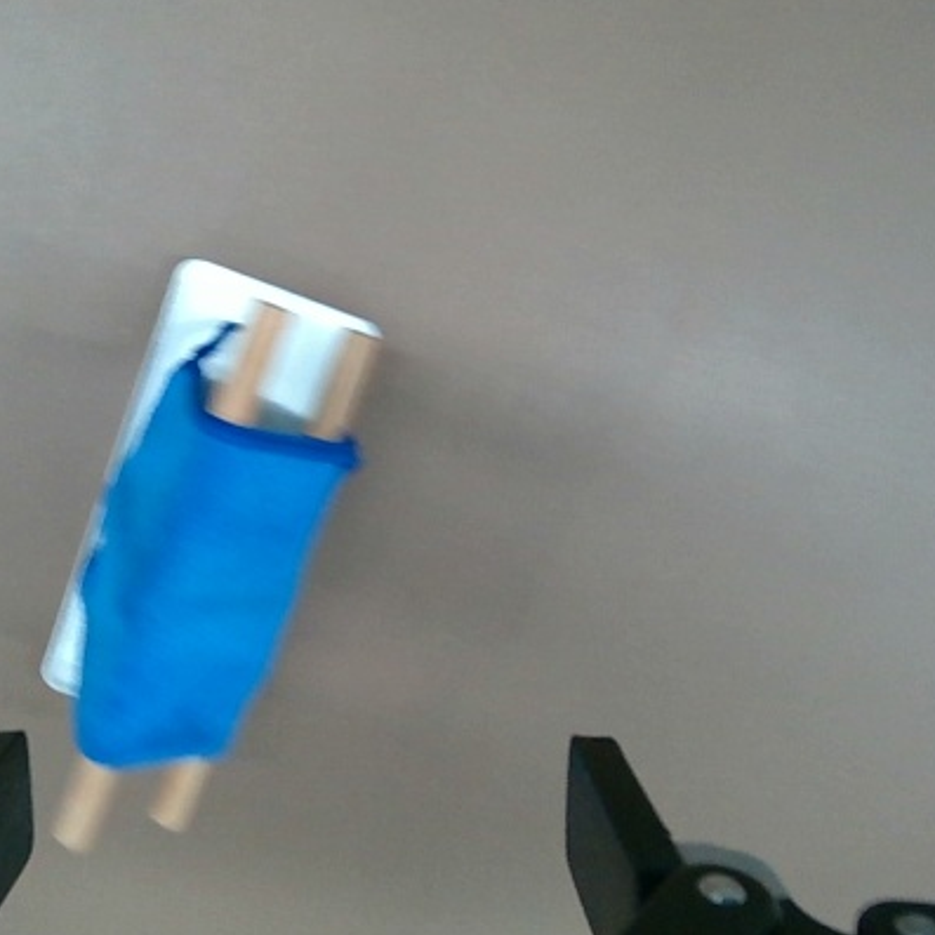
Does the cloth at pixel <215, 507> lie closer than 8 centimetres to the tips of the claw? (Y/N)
N
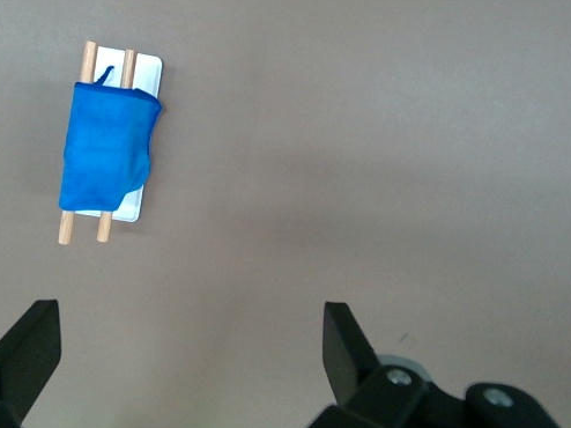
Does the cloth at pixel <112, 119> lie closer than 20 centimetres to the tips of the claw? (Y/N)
N
